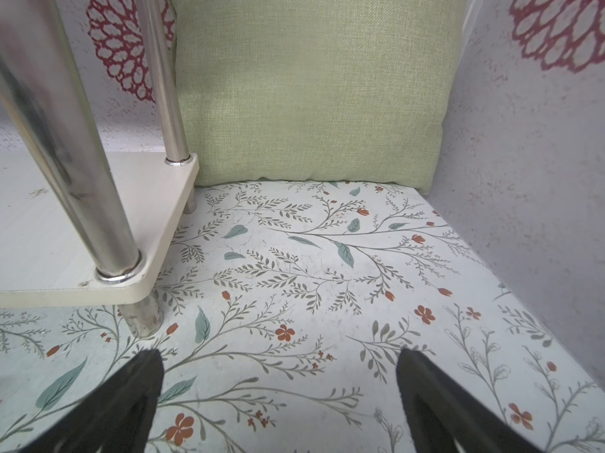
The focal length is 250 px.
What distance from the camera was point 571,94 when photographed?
288 millimetres

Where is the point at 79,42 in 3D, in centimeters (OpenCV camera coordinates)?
(-34.4, -26.4, 35.4)

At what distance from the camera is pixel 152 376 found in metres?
0.090

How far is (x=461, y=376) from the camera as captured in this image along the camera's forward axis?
0.670 feet

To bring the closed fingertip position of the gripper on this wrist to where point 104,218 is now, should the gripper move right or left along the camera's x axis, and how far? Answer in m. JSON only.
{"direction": "left", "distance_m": 0.100}

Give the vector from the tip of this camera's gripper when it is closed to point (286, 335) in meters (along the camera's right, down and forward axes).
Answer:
(-0.006, 0.035, 0.115)

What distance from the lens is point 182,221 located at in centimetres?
30.5

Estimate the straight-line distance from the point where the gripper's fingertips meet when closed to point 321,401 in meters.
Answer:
0.106

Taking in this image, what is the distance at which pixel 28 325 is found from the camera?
187 mm

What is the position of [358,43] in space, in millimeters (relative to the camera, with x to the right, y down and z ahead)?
(62, -193, 291)

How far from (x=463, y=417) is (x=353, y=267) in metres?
0.207

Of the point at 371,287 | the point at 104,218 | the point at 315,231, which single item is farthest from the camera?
the point at 315,231

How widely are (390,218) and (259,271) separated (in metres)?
0.193

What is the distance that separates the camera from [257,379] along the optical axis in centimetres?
18.2

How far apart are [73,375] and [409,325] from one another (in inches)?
10.39

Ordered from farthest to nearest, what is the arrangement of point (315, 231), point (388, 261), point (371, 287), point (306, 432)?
point (315, 231), point (388, 261), point (371, 287), point (306, 432)

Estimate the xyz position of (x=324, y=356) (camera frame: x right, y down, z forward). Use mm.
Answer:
(16, 95, 202)

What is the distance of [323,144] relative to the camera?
0.346 meters

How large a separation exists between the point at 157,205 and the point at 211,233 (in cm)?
8.6

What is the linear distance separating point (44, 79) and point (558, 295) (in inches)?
17.71

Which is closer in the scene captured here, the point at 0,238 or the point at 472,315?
the point at 0,238

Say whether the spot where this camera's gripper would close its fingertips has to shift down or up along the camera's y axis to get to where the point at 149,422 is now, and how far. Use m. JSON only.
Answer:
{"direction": "down", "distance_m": 0.017}

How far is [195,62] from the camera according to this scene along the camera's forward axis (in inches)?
11.47

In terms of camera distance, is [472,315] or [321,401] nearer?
[321,401]

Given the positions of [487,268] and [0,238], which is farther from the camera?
[487,268]

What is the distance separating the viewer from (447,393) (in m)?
0.077

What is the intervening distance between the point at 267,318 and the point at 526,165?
34.7cm
